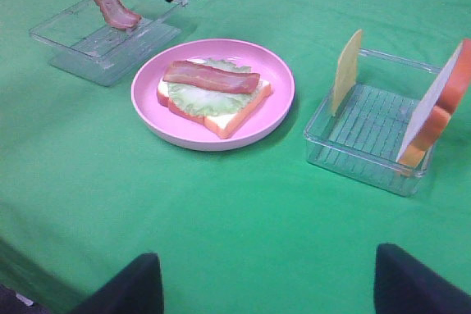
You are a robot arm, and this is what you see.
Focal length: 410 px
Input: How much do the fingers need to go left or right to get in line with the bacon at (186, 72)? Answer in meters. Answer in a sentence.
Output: Relative to the jaws, the side-to-side position of the bacon at (186, 72) is 0.089 meters to the left.
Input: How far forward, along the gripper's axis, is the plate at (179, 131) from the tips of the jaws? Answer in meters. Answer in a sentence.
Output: To be level with the plate at (179, 131), the gripper must still advance 0.382 meters.
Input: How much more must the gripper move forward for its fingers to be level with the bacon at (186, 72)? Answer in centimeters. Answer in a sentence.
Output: Looking down the gripper's axis, the fingertips are behind the bacon at (186, 72) by 43.9 centimeters.
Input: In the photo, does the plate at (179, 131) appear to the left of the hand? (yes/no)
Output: Yes.
